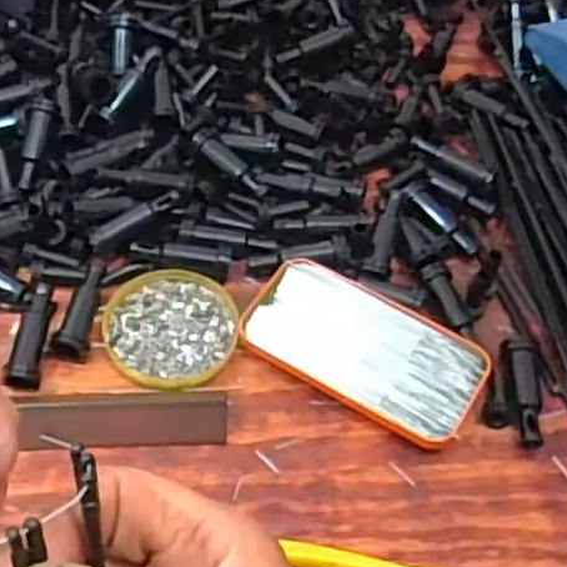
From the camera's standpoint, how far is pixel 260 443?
518mm

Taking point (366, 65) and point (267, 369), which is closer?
point (267, 369)

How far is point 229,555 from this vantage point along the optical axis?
0.243 meters

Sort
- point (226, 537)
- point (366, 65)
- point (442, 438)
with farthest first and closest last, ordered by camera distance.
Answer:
point (366, 65)
point (442, 438)
point (226, 537)

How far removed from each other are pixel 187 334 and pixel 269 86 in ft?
0.816

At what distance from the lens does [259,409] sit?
0.531 meters

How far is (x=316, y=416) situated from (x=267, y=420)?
32mm

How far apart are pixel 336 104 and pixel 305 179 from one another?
8.7cm

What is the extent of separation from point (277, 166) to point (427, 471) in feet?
0.799

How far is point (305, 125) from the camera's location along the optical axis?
0.664m

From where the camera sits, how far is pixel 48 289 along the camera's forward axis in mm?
544

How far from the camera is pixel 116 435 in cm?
51.1

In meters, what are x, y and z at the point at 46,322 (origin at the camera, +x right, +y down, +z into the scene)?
(-0.147, 0.024, 0.540)

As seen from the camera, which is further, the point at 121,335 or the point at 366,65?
the point at 366,65

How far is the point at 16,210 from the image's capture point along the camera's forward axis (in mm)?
577

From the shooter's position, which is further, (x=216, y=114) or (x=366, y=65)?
(x=366, y=65)

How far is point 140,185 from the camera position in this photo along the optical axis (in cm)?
60.1

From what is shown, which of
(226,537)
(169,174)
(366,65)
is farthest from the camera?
(366,65)

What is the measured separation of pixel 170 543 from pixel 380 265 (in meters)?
0.366

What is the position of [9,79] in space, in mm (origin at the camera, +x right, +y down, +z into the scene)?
(-208, -155, 651)

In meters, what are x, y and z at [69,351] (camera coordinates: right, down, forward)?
(-0.130, 0.041, 0.529)

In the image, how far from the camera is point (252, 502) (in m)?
0.495

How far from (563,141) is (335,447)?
0.305 meters
